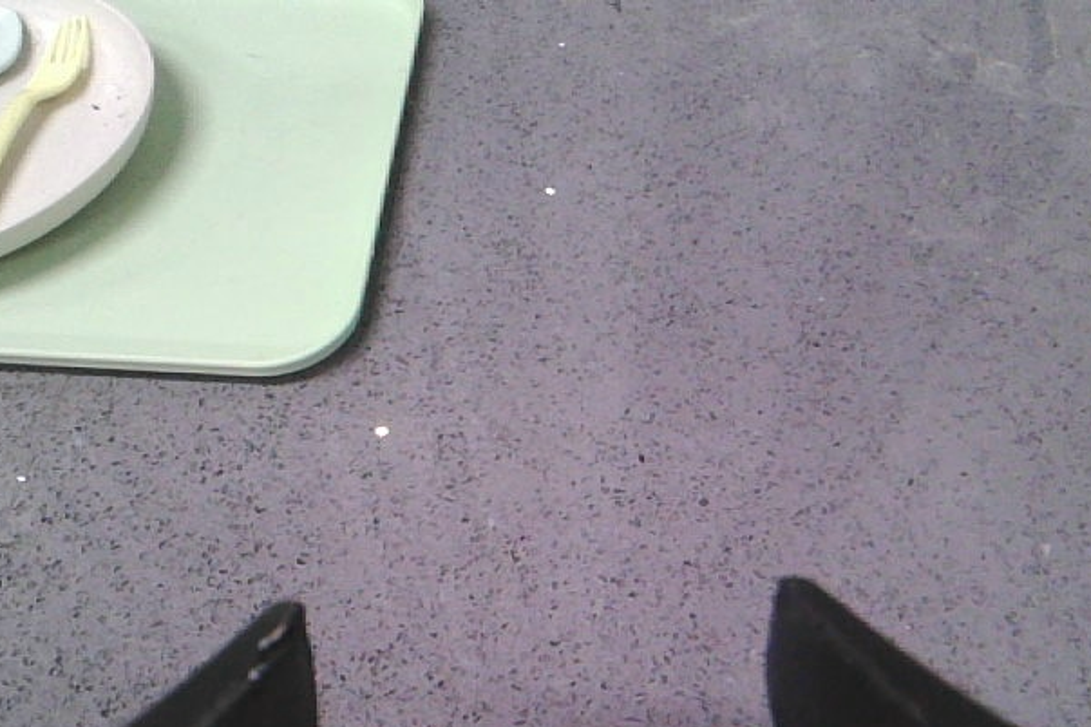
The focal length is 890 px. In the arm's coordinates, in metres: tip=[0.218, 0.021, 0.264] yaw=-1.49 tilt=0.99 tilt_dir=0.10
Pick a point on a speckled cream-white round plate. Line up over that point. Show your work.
Speckled cream-white round plate: pixel (80, 136)
Spot straight below the gripper: below the image
Offset right in the image ≈ -0.212 m
Offset up in the image ≈ 0.302 m
Image right, in the arm's axes = (cos(yaw), sin(yaw)) = (cos(-1.49), sin(-1.49)) = (0.081, -0.997)
Image up, in the arm's axes = (-sin(yaw), cos(yaw)) = (0.997, 0.081)
Move = offset right * image right + offset up * image up = -0.212 * (0.081, -0.997) + 0.302 * (0.997, 0.081) = (0.284, 0.236) m
Target = tip + move = (0.218, 0.021) + (0.284, 0.236) = (0.502, 0.257) m
Length of the move = sqrt(0.284^2 + 0.236^2) = 0.369 m
Lined up before moving (within 0.02 m)? 0.369 >= 0.02, so no
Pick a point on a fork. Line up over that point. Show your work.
Fork: pixel (64, 62)
Spot straight below the gripper: below the image
Offset right in the image ≈ -0.231 m
Offset up in the image ≈ 0.349 m
Image right, in the arm's axes = (cos(yaw), sin(yaw)) = (cos(-1.49), sin(-1.49)) = (0.081, -0.997)
Image up, in the arm's axes = (-sin(yaw), cos(yaw)) = (0.997, 0.081)
Move = offset right * image right + offset up * image up = -0.231 * (0.081, -0.997) + 0.349 * (0.997, 0.081) = (0.329, 0.259) m
Target = tip + move = (0.218, 0.021) + (0.329, 0.259) = (0.547, 0.280) m
Length of the move = sqrt(0.329^2 + 0.259^2) = 0.419 m
Lined up before moving (within 0.02 m)? 0.419 >= 0.02, so no
